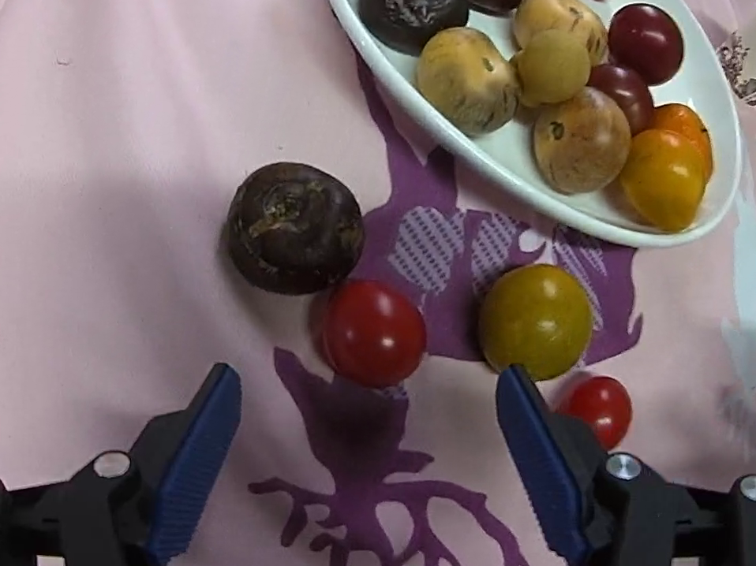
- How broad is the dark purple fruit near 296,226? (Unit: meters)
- about 0.041m
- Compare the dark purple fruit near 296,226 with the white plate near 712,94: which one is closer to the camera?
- the dark purple fruit
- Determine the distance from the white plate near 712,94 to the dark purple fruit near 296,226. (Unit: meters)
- about 0.268m
